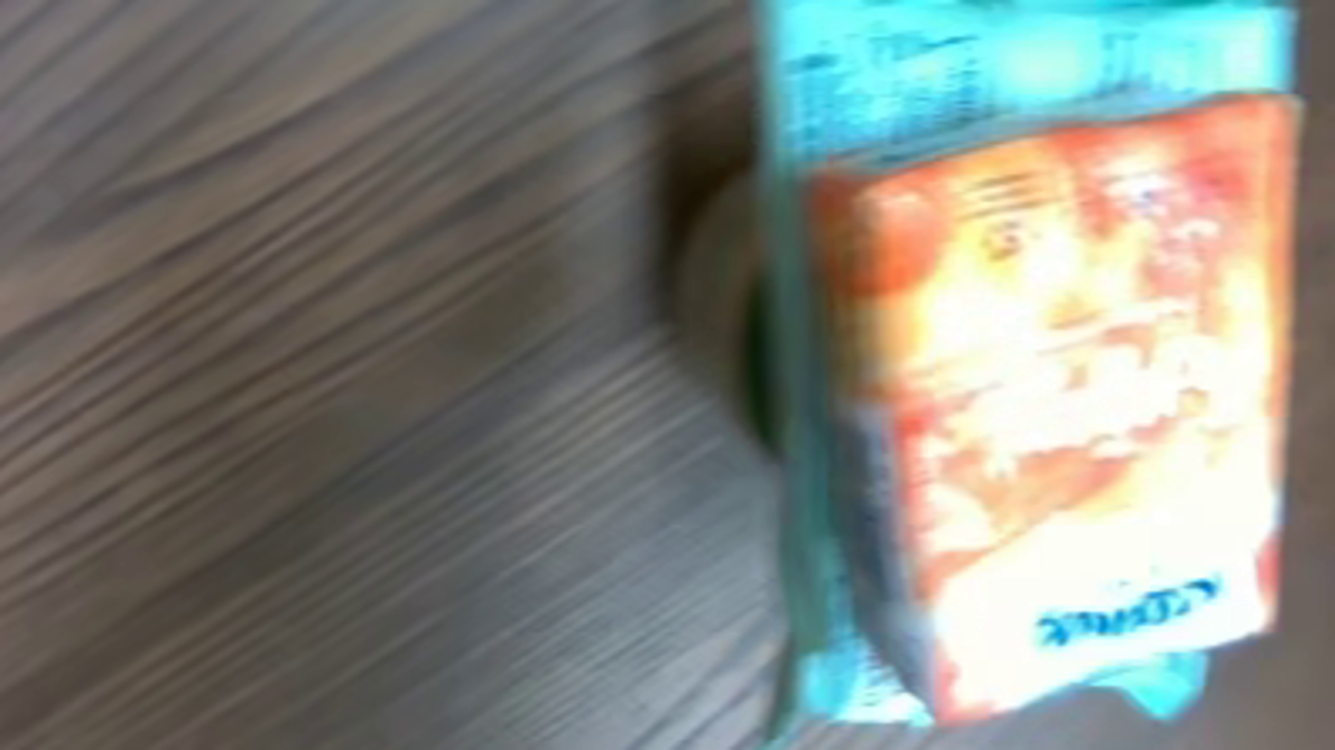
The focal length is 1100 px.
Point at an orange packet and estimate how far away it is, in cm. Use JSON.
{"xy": [1060, 264], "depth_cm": 12.6}
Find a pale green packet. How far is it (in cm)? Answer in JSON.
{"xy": [926, 42], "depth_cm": 14.0}
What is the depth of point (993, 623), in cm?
14.2
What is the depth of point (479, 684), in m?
0.270
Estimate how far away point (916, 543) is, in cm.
13.6
